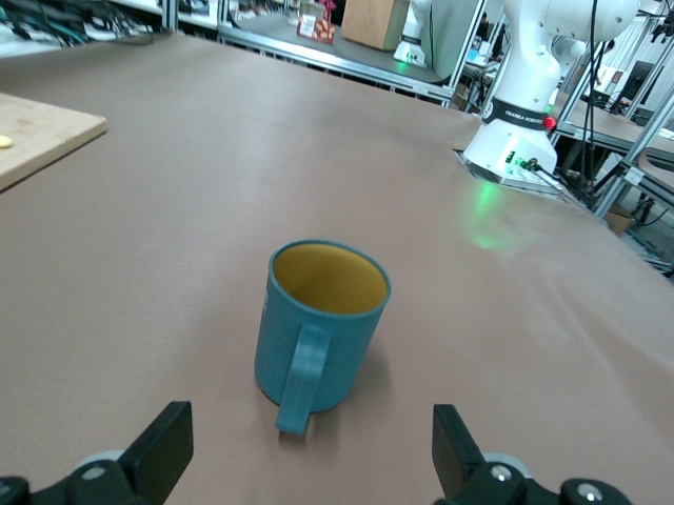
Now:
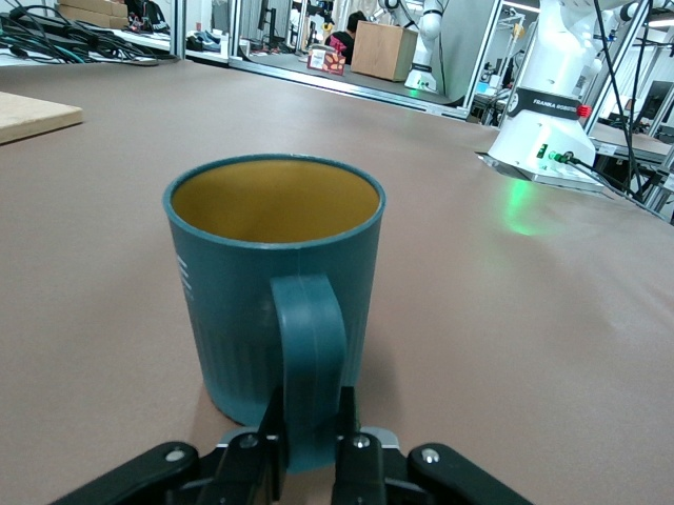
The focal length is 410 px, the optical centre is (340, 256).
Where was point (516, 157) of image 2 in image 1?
[487, 160]
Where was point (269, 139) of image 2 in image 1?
[268, 143]
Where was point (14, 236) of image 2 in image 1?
[91, 262]
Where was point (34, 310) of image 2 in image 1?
[126, 327]
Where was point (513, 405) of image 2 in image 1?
[447, 393]
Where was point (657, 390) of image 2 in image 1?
[548, 382]
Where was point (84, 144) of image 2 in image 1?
[114, 159]
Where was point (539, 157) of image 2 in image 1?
[507, 162]
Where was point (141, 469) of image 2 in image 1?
on the gripper
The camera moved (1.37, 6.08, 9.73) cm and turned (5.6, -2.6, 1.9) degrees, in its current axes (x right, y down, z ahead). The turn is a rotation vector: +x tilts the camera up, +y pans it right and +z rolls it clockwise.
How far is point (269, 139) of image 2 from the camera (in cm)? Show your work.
In image 1: (268, 143)
Lens distortion: small
Corrected for the turn = (268, 143) rotated by (-5.6, 2.6, -1.9) degrees = (285, 188)
Disparity in y = 188 − 139 = 49 px
Pixels from centre = 188 − 256 = -68 px
Depth = (focal length × move down − pixels from centre × move ahead) / disparity = (410 × 6.08 − (-68) × 9.73) / 49 = (2492.8 − (-661.64)) / 49 = 3154.44 / 49 = 64.4 cm
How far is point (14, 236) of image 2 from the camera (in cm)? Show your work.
In image 1: (91, 262)
Lens distortion: small
Corrected for the turn = (91, 262) rotated by (-5.6, 2.6, -1.9) degrees = (115, 309)
Disparity in x = 115 − 14 = 101 px
Pixels from centre = 115 − 340 = -225 px
Depth = (focal length × move right − pixels from centre × move ahead) / disparity = (410 × 1.37 − (-225) × 9.73) / 101 = (561.7 − (-2189.25)) / 101 = 2750.95 / 101 = 27.2 cm
